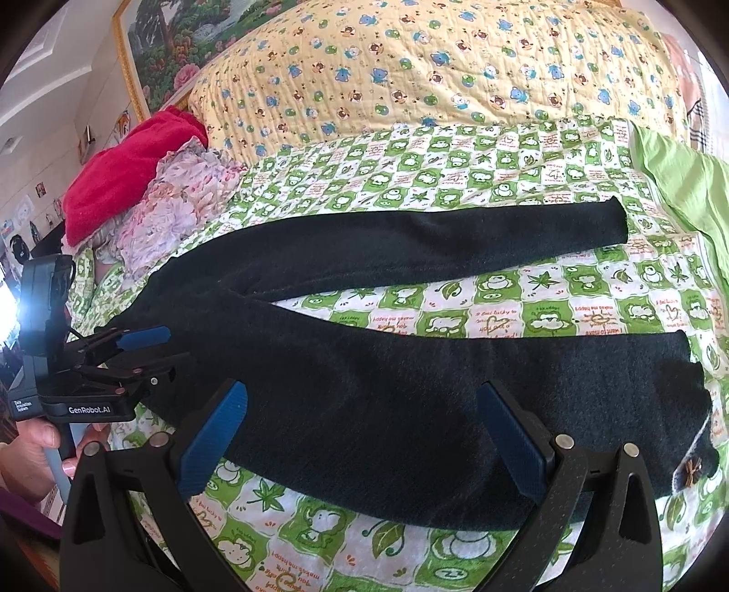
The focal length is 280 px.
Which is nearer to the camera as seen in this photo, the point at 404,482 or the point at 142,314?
the point at 404,482

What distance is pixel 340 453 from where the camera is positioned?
0.486ft

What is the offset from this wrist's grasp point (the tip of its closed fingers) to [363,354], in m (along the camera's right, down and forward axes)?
(0.000, 0.003, 0.069)

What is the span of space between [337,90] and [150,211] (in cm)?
54.1

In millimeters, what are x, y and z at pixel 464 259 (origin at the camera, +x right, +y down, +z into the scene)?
(94, -37, 244)

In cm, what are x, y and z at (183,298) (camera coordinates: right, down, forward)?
(-24.9, -0.3, 33.6)

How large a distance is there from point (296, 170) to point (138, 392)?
529mm

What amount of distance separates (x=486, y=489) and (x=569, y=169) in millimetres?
440

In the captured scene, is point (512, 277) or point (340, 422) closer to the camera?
point (340, 422)

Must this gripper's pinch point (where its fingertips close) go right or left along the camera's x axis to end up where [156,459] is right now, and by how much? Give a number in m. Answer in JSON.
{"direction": "left", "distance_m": 0.057}

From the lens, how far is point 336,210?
414 mm

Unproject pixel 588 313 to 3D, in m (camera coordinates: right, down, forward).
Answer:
(0.168, 0.009, 0.158)

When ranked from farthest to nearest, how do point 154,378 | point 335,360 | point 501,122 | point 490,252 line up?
point 501,122 → point 490,252 → point 335,360 → point 154,378

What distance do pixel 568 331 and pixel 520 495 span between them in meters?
0.114

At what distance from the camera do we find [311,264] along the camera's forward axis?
309mm

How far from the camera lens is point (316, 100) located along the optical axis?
1.675 ft

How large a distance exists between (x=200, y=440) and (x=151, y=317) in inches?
14.81

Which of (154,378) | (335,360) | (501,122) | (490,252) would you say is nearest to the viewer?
(154,378)

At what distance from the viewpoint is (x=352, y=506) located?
4.74 inches

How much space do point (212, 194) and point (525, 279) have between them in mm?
699

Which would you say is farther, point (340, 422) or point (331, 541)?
point (340, 422)

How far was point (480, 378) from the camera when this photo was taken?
0.491ft

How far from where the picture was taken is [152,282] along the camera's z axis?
39.2 centimetres

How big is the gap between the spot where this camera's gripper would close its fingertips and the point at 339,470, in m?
0.063

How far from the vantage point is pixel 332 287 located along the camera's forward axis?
283 millimetres

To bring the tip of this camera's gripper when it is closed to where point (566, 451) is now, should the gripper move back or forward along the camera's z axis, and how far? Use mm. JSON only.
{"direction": "back", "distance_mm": 73}

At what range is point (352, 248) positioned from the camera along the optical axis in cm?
31.3
